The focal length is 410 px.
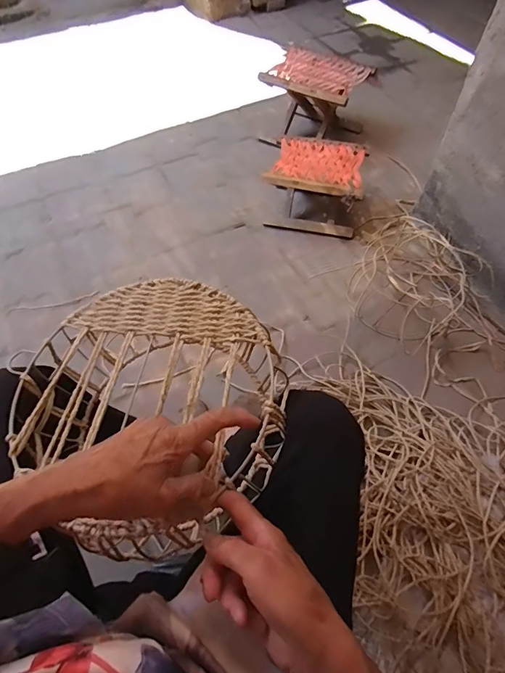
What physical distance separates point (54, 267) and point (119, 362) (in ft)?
3.06

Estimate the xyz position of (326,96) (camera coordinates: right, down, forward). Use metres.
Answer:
(0.237, -0.773, 1.311)

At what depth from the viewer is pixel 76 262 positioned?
1.25 metres

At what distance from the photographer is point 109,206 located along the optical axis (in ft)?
4.42

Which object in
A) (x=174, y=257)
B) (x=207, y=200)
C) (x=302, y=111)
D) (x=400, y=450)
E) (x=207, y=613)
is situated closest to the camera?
(x=207, y=613)

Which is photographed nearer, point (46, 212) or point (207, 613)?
point (207, 613)

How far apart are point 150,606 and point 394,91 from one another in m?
2.10

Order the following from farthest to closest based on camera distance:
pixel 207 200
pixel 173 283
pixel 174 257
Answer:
pixel 207 200
pixel 174 257
pixel 173 283

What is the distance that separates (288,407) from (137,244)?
1003 mm

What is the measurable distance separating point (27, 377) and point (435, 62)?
7.727 ft

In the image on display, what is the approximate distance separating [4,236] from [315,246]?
0.98m

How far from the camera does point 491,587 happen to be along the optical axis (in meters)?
0.76

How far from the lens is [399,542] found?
2.538 feet

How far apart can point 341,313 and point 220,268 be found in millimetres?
393

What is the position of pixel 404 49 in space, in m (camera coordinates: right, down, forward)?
(0.745, -1.406, 2.000)

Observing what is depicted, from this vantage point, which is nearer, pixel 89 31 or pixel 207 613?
pixel 207 613

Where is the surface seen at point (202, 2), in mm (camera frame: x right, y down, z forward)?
(-259, -1742, 2127)

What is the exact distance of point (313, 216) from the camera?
135.4 centimetres

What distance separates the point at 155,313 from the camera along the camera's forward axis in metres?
0.48

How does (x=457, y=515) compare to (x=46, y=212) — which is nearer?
(x=457, y=515)

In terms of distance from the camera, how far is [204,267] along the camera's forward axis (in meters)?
1.26

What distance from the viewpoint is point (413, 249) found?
50.18 inches

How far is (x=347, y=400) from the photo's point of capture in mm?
952
